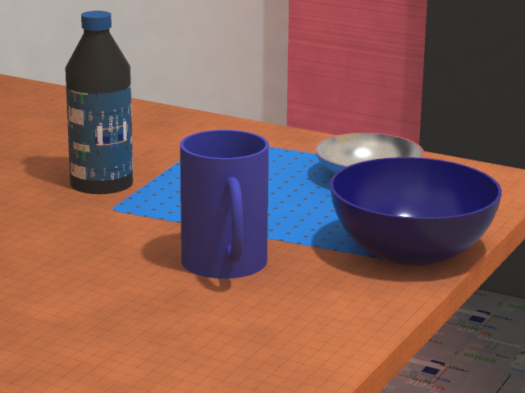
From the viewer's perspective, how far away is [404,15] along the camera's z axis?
321.1 cm

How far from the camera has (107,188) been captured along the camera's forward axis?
144.7 centimetres

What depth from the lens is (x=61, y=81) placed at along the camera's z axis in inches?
144.64

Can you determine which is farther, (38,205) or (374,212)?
(38,205)

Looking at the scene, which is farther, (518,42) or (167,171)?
(518,42)

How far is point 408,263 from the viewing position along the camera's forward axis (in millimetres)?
1274

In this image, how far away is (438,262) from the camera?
50.36 inches

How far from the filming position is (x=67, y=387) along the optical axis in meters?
1.072

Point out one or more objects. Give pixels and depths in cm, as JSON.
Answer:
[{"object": "bowl", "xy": [414, 198], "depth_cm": 136.9}, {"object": "bottle", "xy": [98, 110], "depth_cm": 141.5}]

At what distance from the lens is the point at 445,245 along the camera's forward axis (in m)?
1.246

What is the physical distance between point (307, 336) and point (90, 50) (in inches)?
16.41

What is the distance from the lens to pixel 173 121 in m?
1.670

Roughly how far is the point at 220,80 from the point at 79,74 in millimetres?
2419

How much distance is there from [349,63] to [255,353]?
7.363 ft

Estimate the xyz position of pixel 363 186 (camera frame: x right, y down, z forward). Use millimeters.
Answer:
(98, -10, 1358)

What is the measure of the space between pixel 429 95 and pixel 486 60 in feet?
0.501

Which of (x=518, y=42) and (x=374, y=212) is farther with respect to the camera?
(x=518, y=42)

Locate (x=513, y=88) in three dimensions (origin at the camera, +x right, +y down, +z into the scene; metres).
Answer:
(0.511, -0.219, 2.858)
